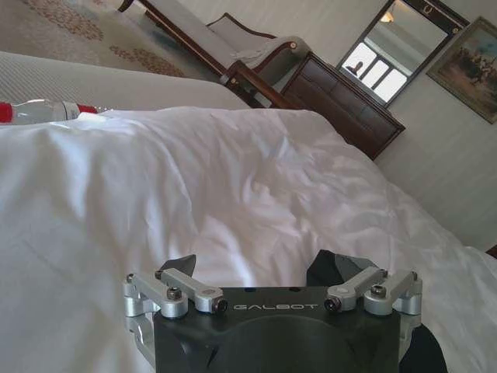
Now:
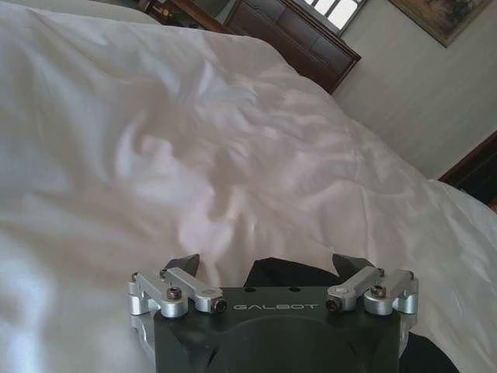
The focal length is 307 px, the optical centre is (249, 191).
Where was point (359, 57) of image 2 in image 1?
[404, 128]
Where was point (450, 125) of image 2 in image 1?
out of view
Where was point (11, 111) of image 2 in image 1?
[215, 166]
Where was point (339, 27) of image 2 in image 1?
[385, 100]
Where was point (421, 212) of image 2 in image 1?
[445, 266]
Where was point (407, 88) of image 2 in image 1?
[451, 158]
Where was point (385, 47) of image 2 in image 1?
[429, 119]
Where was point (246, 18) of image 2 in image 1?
[301, 88]
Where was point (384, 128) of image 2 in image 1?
[426, 195]
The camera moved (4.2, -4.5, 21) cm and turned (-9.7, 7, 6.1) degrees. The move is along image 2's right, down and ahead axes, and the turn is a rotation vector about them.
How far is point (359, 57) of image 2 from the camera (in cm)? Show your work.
In image 1: (404, 128)
Lens distortion: small
Without the rotation = (404, 128) rotated by (9.7, -7, -6.1) degrees = (356, 62)
Shift in y = 62 - 57 = 5 px, too small to triangulate
Depth: about 255.8 cm
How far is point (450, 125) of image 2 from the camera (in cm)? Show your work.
In image 1: out of view, so can't triangulate
Depth: about 303.4 cm
